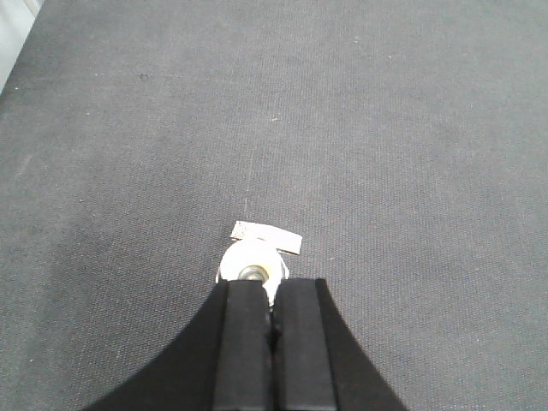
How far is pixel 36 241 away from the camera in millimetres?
327

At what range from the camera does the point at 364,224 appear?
32.8cm

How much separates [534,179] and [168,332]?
1.002 feet

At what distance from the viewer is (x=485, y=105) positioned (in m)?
0.373

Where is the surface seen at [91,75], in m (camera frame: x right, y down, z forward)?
(-0.162, -0.105, 0.400)

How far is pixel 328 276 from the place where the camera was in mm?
311

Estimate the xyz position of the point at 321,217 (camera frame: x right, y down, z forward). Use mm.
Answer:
(45, 24, 331)

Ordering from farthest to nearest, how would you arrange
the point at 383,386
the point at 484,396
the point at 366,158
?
1. the point at 366,158
2. the point at 484,396
3. the point at 383,386

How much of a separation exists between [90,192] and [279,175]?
0.154 metres

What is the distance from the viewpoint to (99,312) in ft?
0.988

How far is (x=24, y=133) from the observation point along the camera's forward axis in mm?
373

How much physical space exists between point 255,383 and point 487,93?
0.383m

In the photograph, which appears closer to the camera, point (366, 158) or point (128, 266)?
point (128, 266)

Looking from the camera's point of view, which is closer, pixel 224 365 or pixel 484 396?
pixel 224 365

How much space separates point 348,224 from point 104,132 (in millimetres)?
222

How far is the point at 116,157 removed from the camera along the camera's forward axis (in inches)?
14.10

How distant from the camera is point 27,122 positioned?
14.91 inches

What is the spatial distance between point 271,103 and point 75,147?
173 mm

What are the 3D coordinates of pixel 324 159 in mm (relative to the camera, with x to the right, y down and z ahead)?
(50, -23, 354)

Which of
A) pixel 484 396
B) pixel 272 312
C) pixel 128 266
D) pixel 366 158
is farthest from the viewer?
pixel 366 158

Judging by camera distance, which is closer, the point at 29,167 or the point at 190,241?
the point at 190,241

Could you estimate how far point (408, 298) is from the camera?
0.302 meters

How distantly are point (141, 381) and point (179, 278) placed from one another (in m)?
0.247
